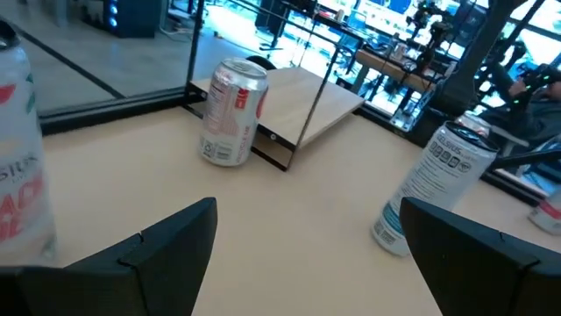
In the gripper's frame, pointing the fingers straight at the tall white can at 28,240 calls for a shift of 179 millimetres to the left and 58 millimetres down.
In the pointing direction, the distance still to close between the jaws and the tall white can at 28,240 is 59 millimetres.
